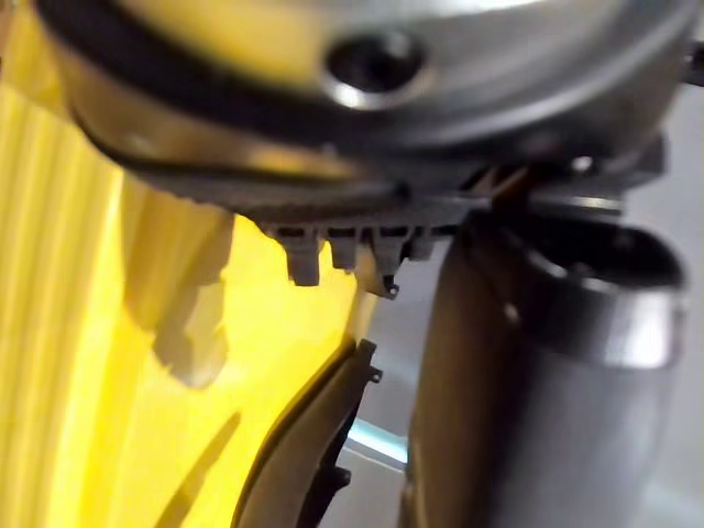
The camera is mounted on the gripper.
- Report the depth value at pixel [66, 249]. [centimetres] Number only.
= 7.2
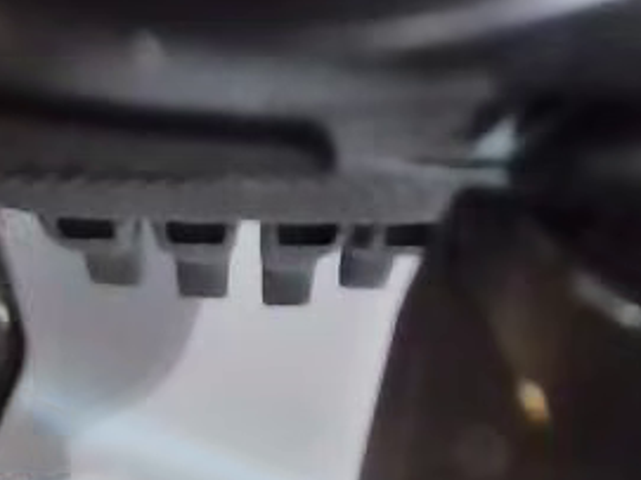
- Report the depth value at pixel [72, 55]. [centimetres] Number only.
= 5.7
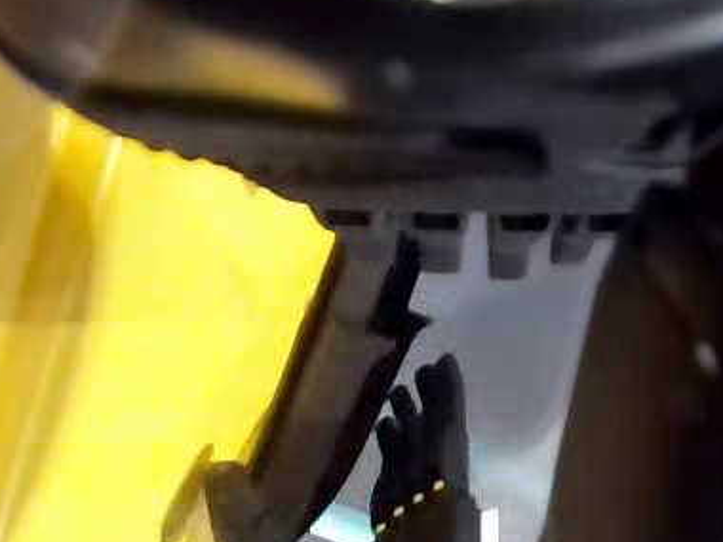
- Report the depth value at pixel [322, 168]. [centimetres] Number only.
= 6.8
